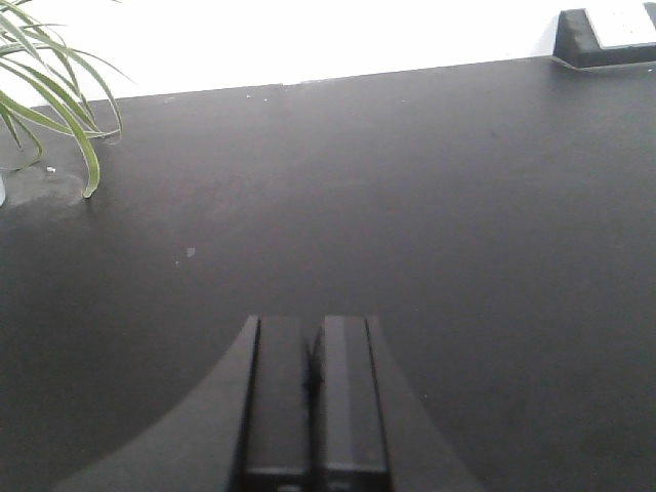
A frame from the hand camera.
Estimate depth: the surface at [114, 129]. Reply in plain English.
As far as I can tell, the surface at [114, 129] is 71.1 centimetres from the camera.
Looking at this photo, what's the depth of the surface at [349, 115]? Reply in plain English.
In this image, the depth of the surface at [349, 115] is roughly 67.0 centimetres.
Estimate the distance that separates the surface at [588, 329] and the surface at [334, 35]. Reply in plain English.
The estimated distance from the surface at [334, 35] to the surface at [588, 329] is 64.9 centimetres.
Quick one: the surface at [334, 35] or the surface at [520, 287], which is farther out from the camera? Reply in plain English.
From the camera's viewpoint, the farther of the surface at [520, 287] and the surface at [334, 35] is the surface at [334, 35].
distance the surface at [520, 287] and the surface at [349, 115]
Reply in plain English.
Straight-line distance, the surface at [520, 287] to the surface at [349, 115]: 39.0 centimetres.
